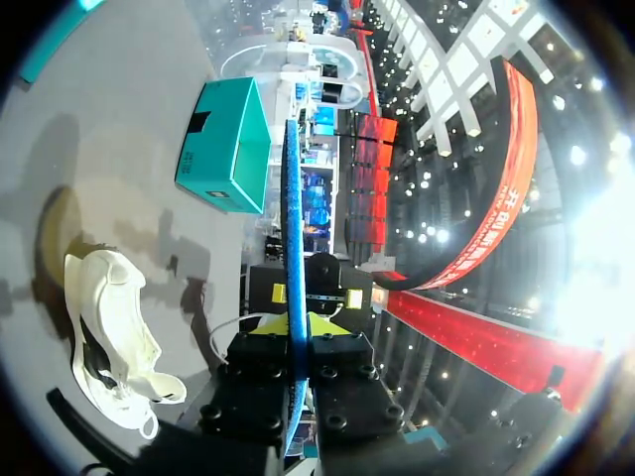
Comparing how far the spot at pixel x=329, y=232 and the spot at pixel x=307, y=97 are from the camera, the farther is the spot at pixel x=329, y=232.
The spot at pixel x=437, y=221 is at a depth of 523 cm.
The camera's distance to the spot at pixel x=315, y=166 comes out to 720 cm.
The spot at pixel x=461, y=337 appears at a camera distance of 313 cm.
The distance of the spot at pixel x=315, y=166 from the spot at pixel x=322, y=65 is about 359 cm.
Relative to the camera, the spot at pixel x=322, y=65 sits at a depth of 481 cm.
